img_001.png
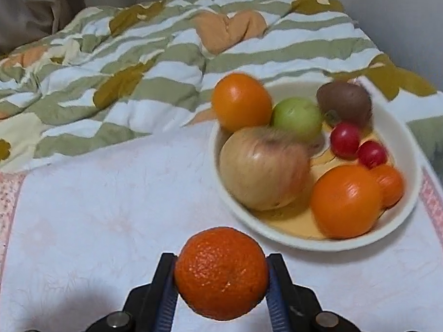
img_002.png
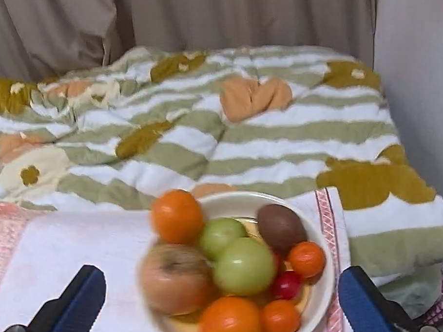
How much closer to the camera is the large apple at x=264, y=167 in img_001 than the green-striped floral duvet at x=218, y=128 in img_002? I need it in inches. 22.8in
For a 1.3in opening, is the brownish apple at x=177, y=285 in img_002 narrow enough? no
